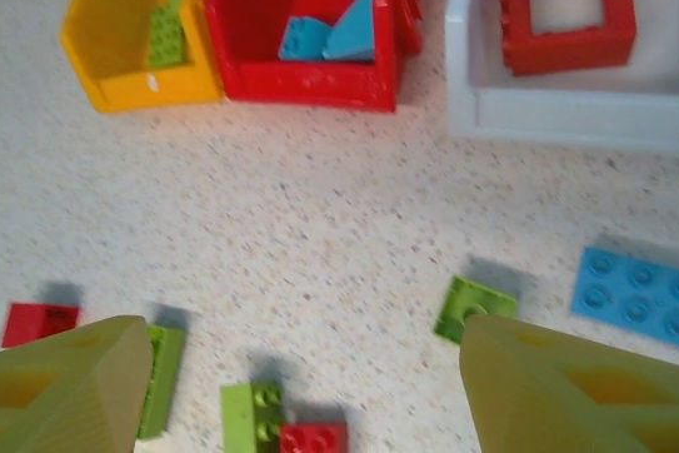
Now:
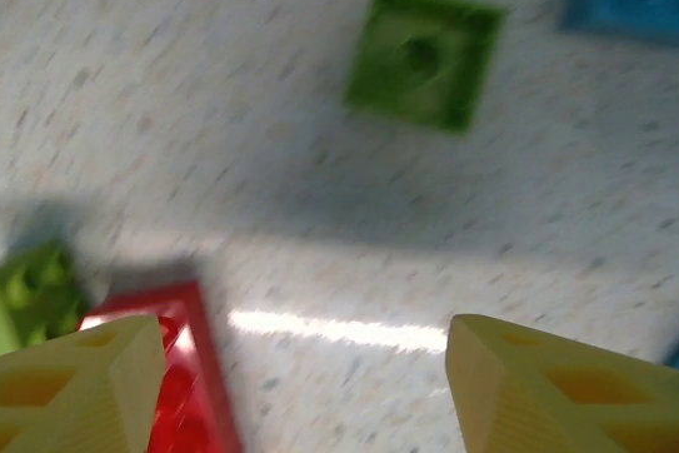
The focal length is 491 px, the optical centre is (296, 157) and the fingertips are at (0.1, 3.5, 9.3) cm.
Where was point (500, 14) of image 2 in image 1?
[517, 301]
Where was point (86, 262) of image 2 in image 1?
[289, 397]
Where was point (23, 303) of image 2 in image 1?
[261, 405]
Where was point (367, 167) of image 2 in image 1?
[449, 374]
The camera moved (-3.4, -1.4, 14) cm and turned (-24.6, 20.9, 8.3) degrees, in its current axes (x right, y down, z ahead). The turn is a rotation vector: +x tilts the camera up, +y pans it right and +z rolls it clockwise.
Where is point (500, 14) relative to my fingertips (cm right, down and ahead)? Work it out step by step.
In image 1: (517, 301)
Lens distortion: small
Corrected for the turn = (517, 301) rotated by (24.6, -20.9, -8.3) degrees = (322, 64)
Parallax in x = 322 - 500 = -178 px
Pixels from centre = 322 - 296 = 26 px
Depth = (focal length * move right - pixels from centre * move ahead) / parallax = (491 * (-3.4) - 26 * 14) / (-178) = (-1669.4 - 364) / (-178) = -2033.4 / (-178) = 11.4 cm
Right of the camera = (x - centre x) * depth / focal length = (500 - 296) * 11.4 / 491 = 4.7 cm
Down from the camera = (y - centre y) * depth / focal length = (14 - 157) * 11.4 / 491 = -3.3 cm
From the fingertips = (right, down, depth) - fingertips = (4.7, -3.3, 11.4) - (0.1, 3.5, 9.3) = (4.6, -6.8, 2.1) cm
Is that point where the fingertips would close? no
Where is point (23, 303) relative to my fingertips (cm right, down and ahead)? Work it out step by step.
In image 1: (261, 405)
Lens distortion: small
Corrected for the turn = (261, 405) rotated by (24.6, -20.9, -8.3) degrees = (103, 199)
Parallax in y = 199 - 303 = -104 px
Pixels from centre = 199 - 157 = 42 px
Depth = (focal length * move down - pixels from centre * move ahead) / parallax = (491 * (-1.4) - 42 * 14) / (-104) = (-687.4 - 588) / (-104) = -1275.4 / (-104) = 12.3 cm
Right of the camera = (x - centre x) * depth / focal length = (23 - 296) * 12.3 / 491 = -6.8 cm
Down from the camera = (y - centre y) * depth / focal length = (303 - 157) * 12.3 / 491 = 3.7 cm
From the fingertips = (right, down, depth) - fingertips = (-6.8, 3.7, 12.3) - (0.1, 3.5, 9.3) = (-6.9, 0.2, 3.0) cm
Is that point where the fingertips would close? no
